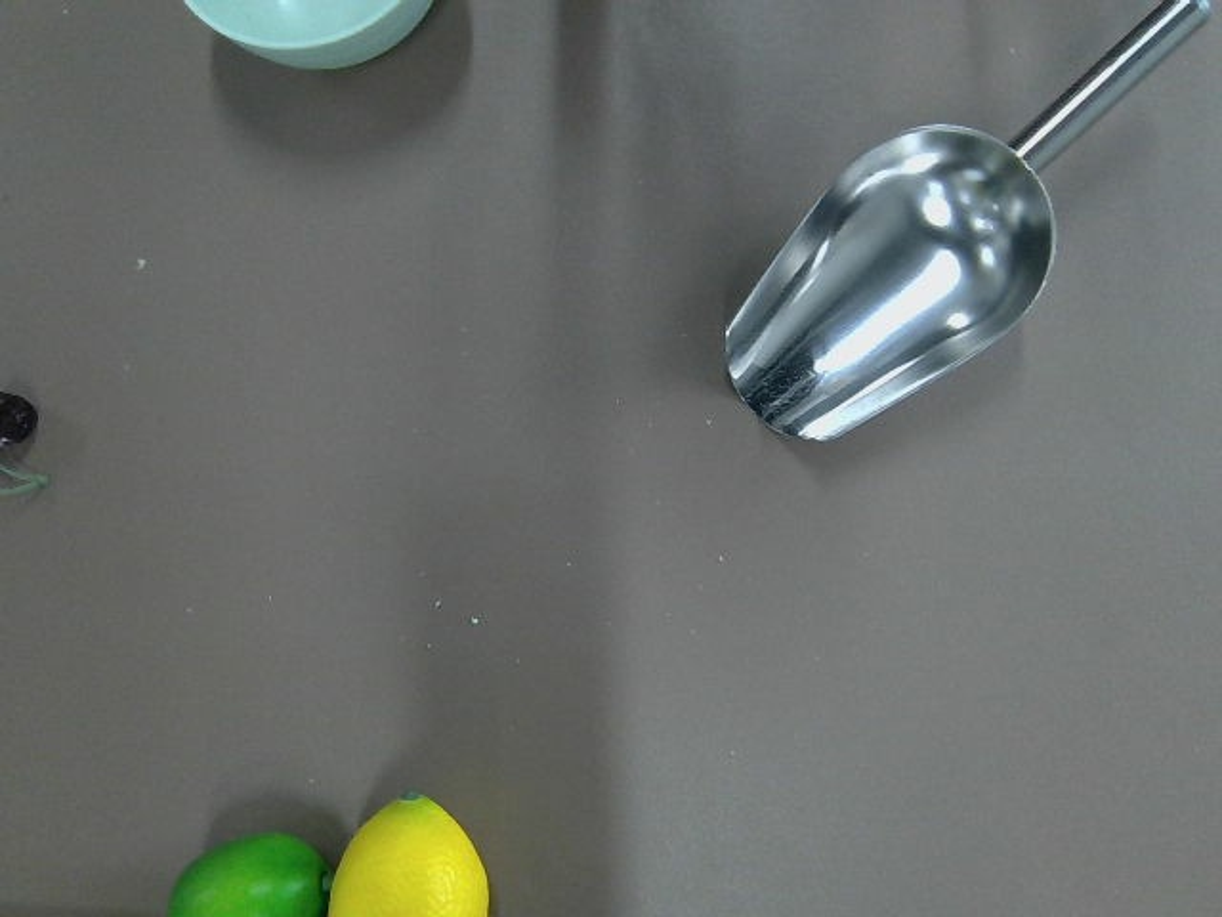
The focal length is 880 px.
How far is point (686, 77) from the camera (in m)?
0.431
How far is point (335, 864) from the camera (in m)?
0.414
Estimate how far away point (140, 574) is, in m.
0.433
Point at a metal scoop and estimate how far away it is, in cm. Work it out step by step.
Position in the image: (919, 258)
Opposite edges: (928, 127), (1036, 296)
Apparent size = √((1036 - 928)² + (296 - 127)²) = 201 px
Actual size ≈ 8.6 cm
Distance = focal length · actual size / apparent size = 880 · 8.6 / 201 = 37.7 cm
